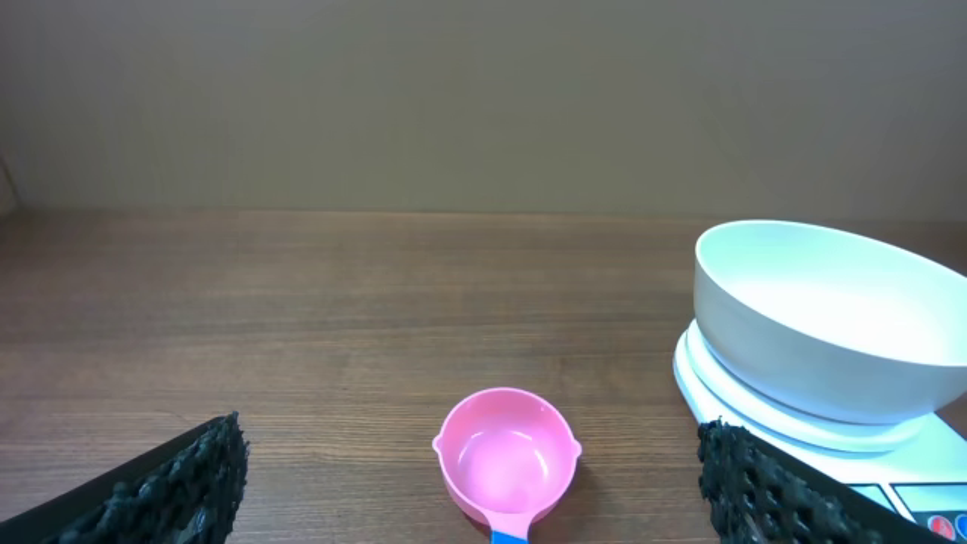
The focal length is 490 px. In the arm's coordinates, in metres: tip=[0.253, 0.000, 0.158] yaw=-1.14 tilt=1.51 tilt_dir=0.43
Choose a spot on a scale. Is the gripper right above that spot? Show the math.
Scale: pixel (898, 461)
Where the gripper would land: below the image
Error right in the image: about 0.240 m
Error up in the image: about 0.122 m
Image right, in the arm's axes = (cos(yaw), sin(yaw)) = (cos(-1.14), sin(-1.14)) = (0.418, -0.909)
Image up, in the arm's axes = (-sin(yaw), cos(yaw)) = (0.909, 0.418)
Move = error right * image right + error up * image up = 0.240 * (0.418, -0.909) + 0.122 * (0.909, 0.418) = (0.211, -0.167) m
Target = tip + move = (0.253, 0.000) + (0.211, -0.167) = (0.464, -0.167) m
Length of the move = sqrt(0.211^2 + (-0.167)^2) = 0.269 m
Lined up (within 0.02 m)? 0.269 >= 0.02, so no
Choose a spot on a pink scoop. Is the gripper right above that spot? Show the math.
Pink scoop: pixel (505, 445)
Where the gripper would land: below the image
Error right in the image: about 0.018 m
Error up in the image: about 0.144 m
Image right, in the arm's axes = (cos(yaw), sin(yaw)) = (cos(-1.14), sin(-1.14)) = (0.418, -0.909)
Image up, in the arm's axes = (-sin(yaw), cos(yaw)) = (0.909, 0.418)
Move = error right * image right + error up * image up = 0.018 * (0.418, -0.909) + 0.144 * (0.909, 0.418) = (0.138, 0.044) m
Target = tip + move = (0.253, 0.000) + (0.138, 0.044) = (0.391, 0.044) m
Length of the move = sqrt(0.138^2 + 0.044^2) = 0.145 m
Lined up (within 0.02 m)? 0.145 >= 0.02, so no
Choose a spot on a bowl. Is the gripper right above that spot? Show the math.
Bowl: pixel (831, 312)
Where the gripper would land: below the image
Error right in the image: about 0.261 m
Error up in the image: about 0.235 m
Image right, in the arm's axes = (cos(yaw), sin(yaw)) = (cos(-1.14), sin(-1.14)) = (0.418, -0.909)
Image up, in the arm's axes = (-sin(yaw), cos(yaw)) = (0.909, 0.418)
Move = error right * image right + error up * image up = 0.261 * (0.418, -0.909) + 0.235 * (0.909, 0.418) = (0.323, -0.139) m
Target = tip + move = (0.253, 0.000) + (0.323, -0.139) = (0.576, -0.139) m
Length of the move = sqrt(0.323^2 + (-0.139)^2) = 0.352 m
Lined up (within 0.02 m)? 0.352 >= 0.02, so no
